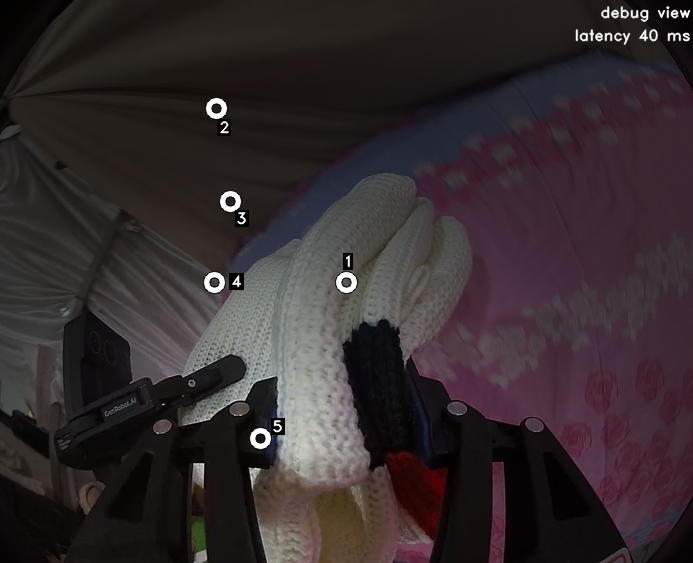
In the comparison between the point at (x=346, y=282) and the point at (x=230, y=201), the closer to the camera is the point at (x=346, y=282).
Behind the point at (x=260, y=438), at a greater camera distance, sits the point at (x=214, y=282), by 80 cm.
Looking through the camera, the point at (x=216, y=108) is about 45 cm away.
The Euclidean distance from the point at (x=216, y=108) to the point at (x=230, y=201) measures 33 cm.
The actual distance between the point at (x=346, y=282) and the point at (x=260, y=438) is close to 7 cm.
